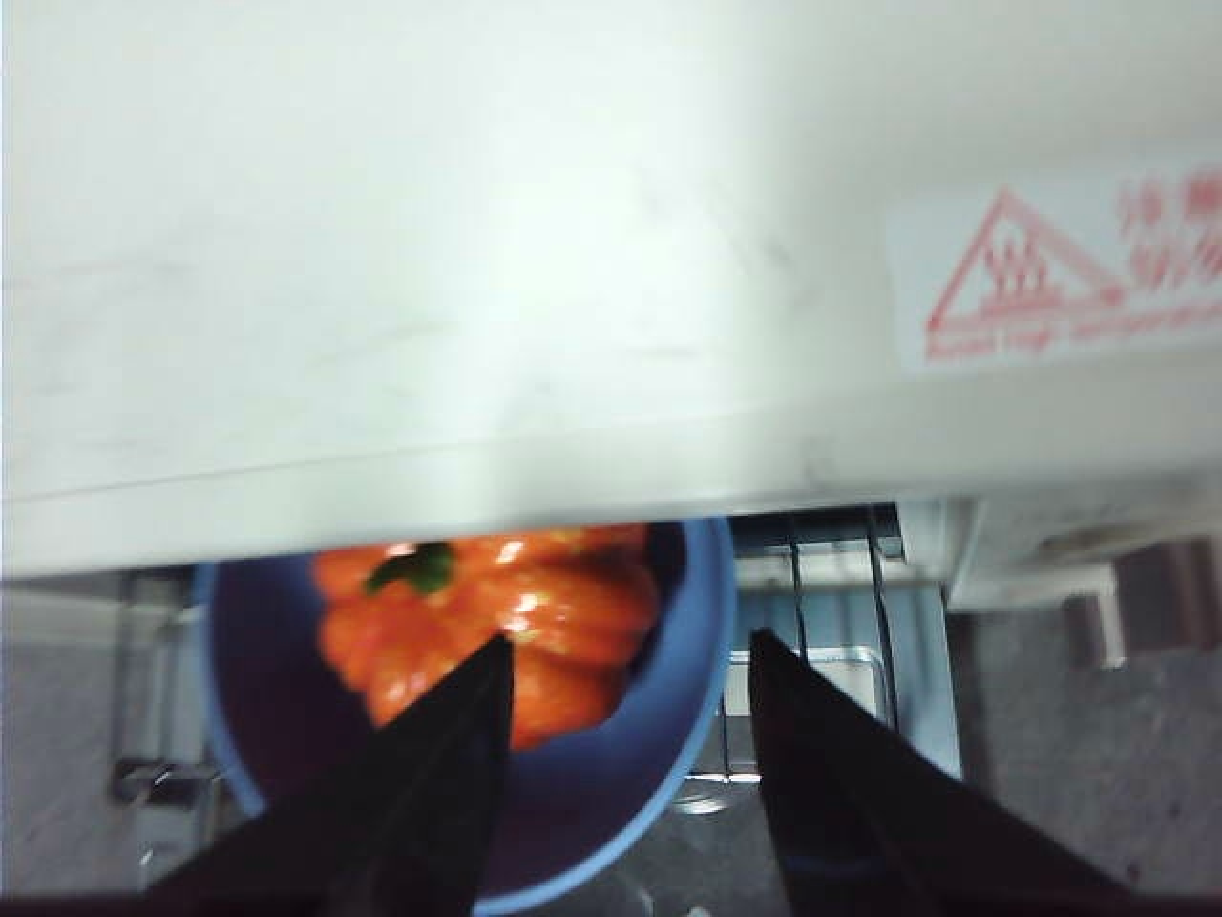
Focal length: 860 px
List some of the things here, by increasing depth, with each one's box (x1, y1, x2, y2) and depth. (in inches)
white appliance: [4, 0, 1222, 608]; 4.8 in
orange pumpkin: [315, 525, 659, 749]; 7.1 in
blue bowl: [197, 520, 735, 915]; 8.5 in

